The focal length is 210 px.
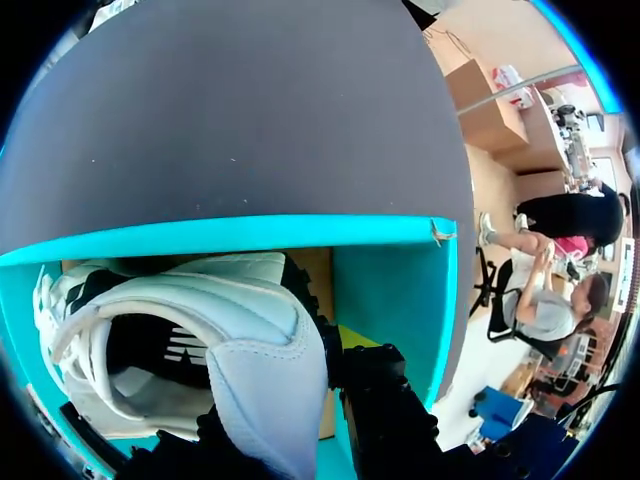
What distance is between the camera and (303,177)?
191 millimetres

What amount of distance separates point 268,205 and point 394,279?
0.130 m

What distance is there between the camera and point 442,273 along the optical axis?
68 millimetres

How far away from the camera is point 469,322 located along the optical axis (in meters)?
1.337

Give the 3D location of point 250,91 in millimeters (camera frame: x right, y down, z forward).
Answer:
(-71, -161, 171)

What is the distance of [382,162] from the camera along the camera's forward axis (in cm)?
21.2

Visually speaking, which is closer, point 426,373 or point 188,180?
point 426,373

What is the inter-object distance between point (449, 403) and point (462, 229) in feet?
7.774

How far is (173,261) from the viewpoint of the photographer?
155 mm

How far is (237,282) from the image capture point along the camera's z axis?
8.2 centimetres

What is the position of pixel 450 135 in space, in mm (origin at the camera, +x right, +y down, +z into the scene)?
(198, -164, 241)

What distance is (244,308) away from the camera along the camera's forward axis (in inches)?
2.70

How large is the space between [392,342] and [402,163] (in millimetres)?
197

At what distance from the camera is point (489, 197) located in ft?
4.304

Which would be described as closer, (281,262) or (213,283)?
(213,283)

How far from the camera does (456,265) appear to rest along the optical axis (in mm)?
67

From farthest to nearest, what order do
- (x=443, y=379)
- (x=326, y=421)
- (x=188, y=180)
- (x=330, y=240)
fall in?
(x=443, y=379), (x=326, y=421), (x=188, y=180), (x=330, y=240)

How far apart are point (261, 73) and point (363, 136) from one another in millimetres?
138

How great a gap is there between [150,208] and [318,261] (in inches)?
6.85

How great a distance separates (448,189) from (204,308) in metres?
0.294

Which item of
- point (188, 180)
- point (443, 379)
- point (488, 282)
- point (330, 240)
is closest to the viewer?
point (330, 240)

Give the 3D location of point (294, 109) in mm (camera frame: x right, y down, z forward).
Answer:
(-25, -139, 185)

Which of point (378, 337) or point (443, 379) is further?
point (443, 379)
